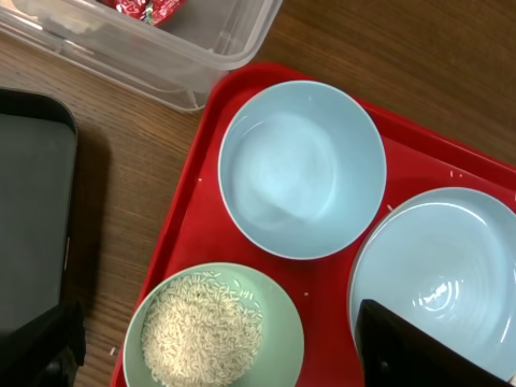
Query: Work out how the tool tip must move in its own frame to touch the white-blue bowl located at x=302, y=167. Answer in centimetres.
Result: Right 6.3 centimetres; down 3.1 centimetres; forward 19.0 centimetres
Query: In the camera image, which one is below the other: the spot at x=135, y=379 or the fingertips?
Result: The spot at x=135, y=379
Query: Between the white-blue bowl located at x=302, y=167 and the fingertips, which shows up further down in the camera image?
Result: The fingertips
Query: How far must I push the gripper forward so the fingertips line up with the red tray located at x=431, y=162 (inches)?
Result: 8.4 inches
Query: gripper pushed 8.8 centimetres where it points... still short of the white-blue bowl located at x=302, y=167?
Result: Yes
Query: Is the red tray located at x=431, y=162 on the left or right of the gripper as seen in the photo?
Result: Right
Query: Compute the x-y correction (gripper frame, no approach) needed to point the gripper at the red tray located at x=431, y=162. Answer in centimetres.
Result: Right 18.1 centimetres; down 3.5 centimetres
